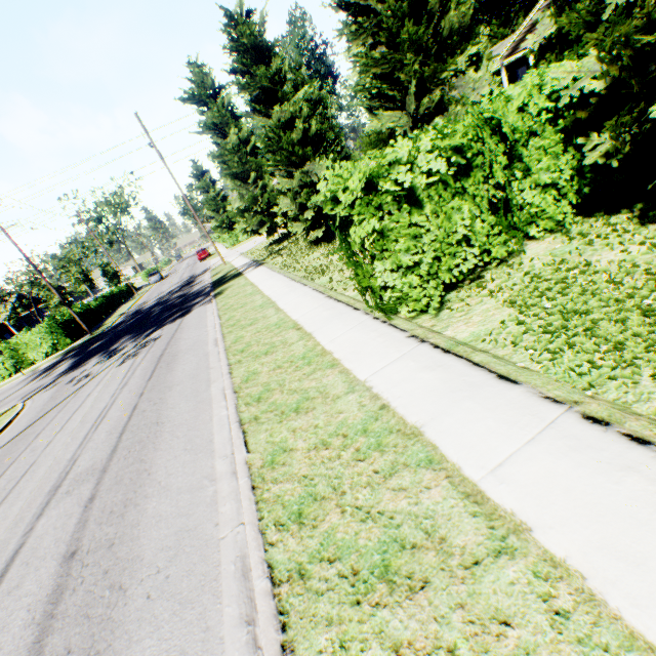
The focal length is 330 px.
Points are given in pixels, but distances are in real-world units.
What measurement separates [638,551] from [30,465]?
11141 mm

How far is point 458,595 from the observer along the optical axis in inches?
88.0

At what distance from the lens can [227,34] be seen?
13.0 m

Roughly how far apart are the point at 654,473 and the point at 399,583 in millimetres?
2008

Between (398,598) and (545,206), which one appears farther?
(545,206)

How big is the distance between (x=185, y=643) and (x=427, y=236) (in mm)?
5692

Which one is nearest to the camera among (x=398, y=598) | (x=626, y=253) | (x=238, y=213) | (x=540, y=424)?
(x=398, y=598)

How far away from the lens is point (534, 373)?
3.64 m

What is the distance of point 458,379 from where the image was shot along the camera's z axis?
402 cm

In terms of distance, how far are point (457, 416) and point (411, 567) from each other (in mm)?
1558

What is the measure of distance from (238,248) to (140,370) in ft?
101

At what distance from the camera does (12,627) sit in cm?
384

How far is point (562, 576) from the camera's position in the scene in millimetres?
2090

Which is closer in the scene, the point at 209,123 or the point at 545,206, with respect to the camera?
the point at 545,206

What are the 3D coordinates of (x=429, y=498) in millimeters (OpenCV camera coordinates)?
(900, 1506, 2895)

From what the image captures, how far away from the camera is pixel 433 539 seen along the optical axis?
260 centimetres

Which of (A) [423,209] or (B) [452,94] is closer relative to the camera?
(A) [423,209]

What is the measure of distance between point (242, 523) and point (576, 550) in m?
3.13

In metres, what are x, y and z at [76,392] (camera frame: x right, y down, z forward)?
(-9.59, 2.44, 12.50)

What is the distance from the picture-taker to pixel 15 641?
365cm

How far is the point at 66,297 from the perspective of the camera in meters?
39.3

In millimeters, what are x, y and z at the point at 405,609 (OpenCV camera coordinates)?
(541, 1969, 2295)

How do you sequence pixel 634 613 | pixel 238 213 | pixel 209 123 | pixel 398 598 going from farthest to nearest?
1. pixel 238 213
2. pixel 209 123
3. pixel 398 598
4. pixel 634 613
